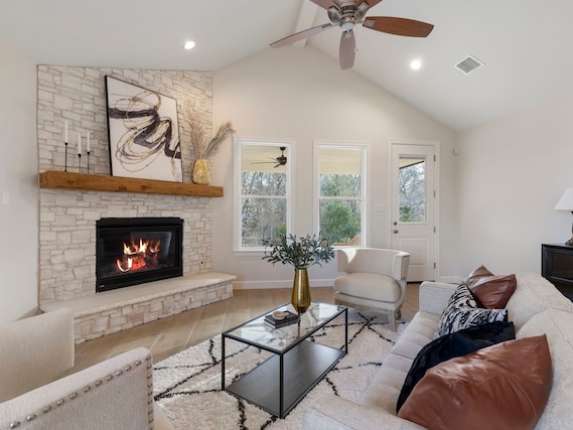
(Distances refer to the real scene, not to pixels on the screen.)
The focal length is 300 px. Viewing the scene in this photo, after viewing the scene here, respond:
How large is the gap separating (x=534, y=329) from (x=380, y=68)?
4221mm

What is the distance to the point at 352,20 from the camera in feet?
6.93

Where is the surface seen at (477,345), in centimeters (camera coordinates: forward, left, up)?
(111, -71, -49)

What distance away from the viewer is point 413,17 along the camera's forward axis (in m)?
3.33

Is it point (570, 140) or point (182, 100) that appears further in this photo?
point (182, 100)

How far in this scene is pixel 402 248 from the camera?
4909 mm

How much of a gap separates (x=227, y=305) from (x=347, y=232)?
2.27m

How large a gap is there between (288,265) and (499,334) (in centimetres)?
352

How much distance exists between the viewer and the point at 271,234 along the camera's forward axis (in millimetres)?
4713

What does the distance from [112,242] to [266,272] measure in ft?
6.97

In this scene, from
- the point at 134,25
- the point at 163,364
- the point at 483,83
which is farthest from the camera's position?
the point at 483,83

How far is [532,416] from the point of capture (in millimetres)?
780

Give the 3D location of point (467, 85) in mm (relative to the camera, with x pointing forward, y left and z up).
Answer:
(3891, -2368, 1696)

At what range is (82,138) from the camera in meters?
3.26

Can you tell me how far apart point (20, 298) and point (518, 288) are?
12.9 feet

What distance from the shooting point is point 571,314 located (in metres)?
1.26

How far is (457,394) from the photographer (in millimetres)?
811

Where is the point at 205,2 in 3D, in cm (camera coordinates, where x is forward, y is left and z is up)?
(314, 84, 222)

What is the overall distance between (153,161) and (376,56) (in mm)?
3362

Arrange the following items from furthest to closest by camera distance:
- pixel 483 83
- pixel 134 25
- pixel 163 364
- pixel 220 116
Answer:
pixel 220 116 → pixel 483 83 → pixel 134 25 → pixel 163 364

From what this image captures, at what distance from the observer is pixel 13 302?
2.69m

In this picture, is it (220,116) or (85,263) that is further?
(220,116)
